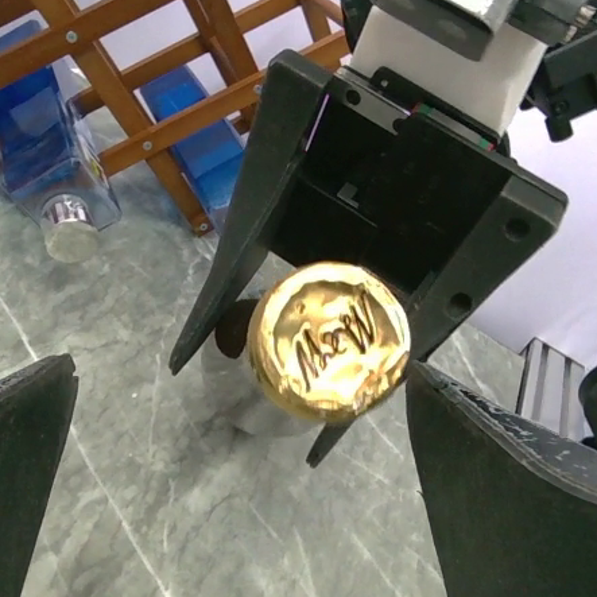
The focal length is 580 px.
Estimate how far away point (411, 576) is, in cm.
35.7
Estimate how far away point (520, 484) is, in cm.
8.3
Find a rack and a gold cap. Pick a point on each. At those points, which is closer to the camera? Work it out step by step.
Rack: pixel (99, 58), depth: about 43.6 cm
Gold cap: pixel (329, 342), depth: about 10.5 cm
Compare the depths: 10.5 < 43.6
Closer: gold cap
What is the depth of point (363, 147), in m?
0.22
